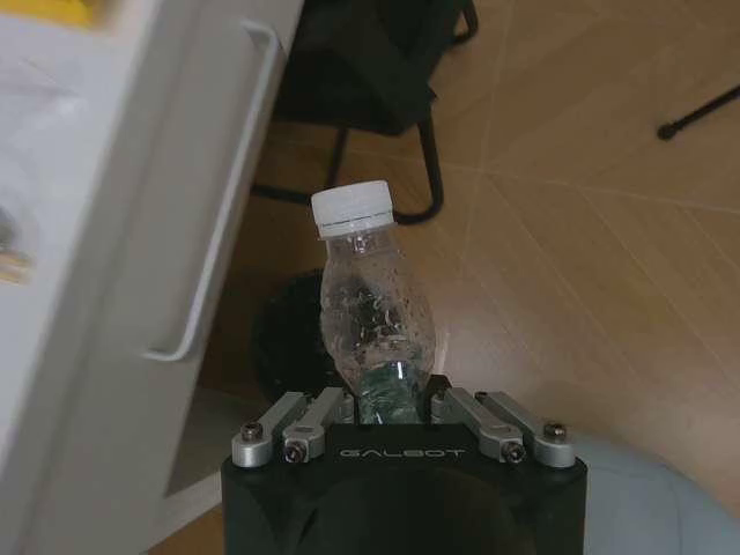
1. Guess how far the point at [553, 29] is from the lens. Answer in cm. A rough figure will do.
~115 centimetres
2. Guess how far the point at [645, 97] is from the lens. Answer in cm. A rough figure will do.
~108 centimetres
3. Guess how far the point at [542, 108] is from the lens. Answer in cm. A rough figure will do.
~110 centimetres
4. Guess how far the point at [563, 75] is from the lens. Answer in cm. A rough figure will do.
~112 centimetres
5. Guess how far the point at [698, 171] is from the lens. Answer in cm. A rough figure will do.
~101 centimetres
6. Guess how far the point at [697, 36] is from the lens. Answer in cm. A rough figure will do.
~111 centimetres
